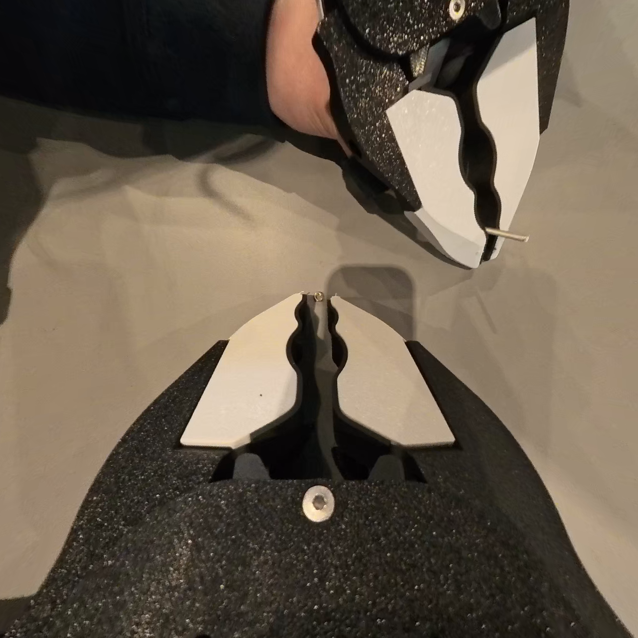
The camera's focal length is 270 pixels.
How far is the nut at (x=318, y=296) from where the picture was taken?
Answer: Estimated at 148 mm.
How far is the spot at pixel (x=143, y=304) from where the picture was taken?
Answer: Estimated at 144 mm.
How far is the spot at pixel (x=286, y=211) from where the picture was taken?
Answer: Estimated at 163 mm.
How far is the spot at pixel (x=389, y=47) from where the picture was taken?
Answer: Estimated at 89 mm.
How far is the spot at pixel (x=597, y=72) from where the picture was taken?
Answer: Estimated at 206 mm.
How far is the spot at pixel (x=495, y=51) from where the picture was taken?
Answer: Estimated at 99 mm.
